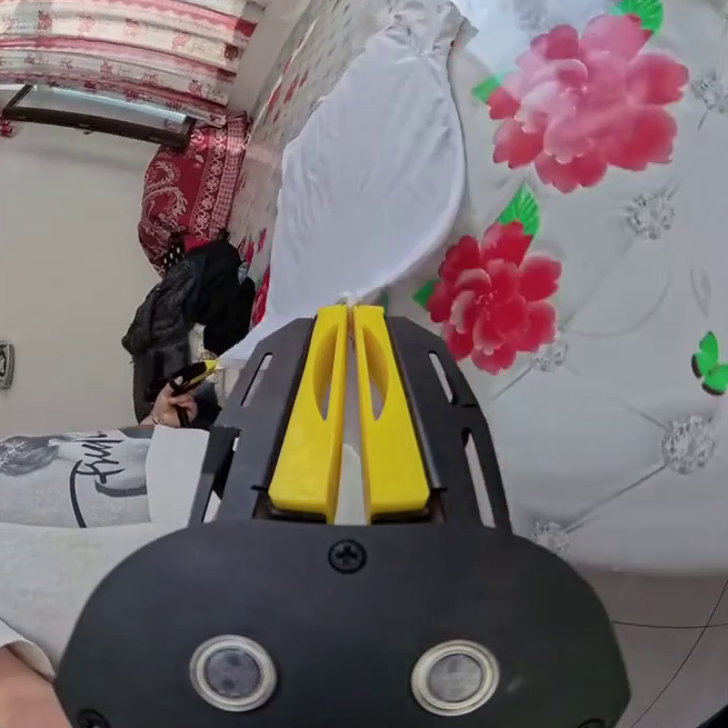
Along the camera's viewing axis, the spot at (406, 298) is 34.4 centimeters out.
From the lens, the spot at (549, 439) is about 20.2 centimeters away.
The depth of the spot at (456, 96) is 28.5 centimeters.
